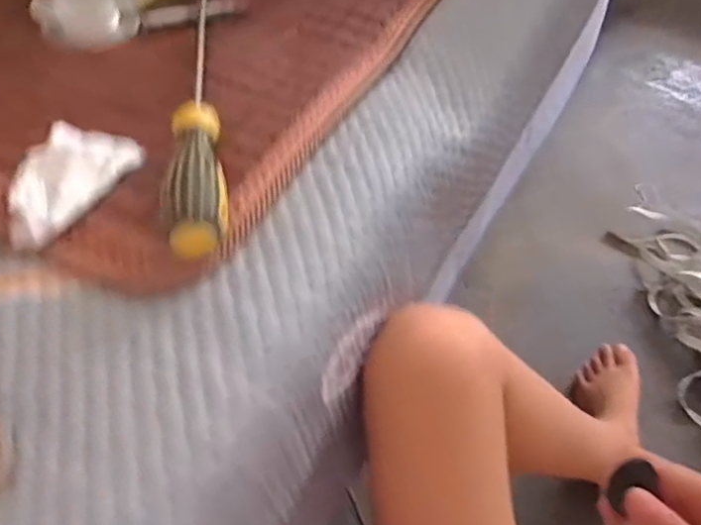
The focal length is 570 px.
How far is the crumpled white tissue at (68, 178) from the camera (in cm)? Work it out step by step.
Endpoints: (11, 244), (133, 139)
Real size ≈ 9.0 cm
Size in the image = √((133 − 11)² + (244 − 139)²) = 161 px
Distance from the camera = focal length × real size ÷ size in the image = 570 × 9.0 ÷ 161 = 31.9 cm
